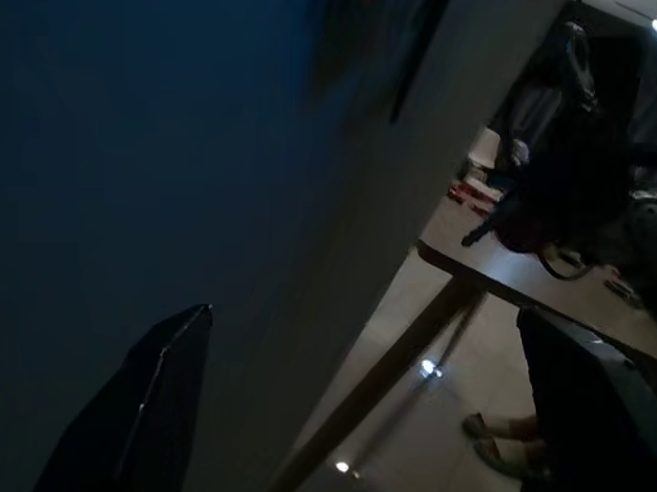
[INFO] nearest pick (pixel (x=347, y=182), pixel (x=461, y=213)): pixel (x=347, y=182)
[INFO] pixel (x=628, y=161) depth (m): 0.31
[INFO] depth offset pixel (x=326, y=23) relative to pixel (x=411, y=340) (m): -0.53
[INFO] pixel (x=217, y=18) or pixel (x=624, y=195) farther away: pixel (x=624, y=195)
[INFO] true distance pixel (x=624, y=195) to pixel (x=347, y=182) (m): 0.18
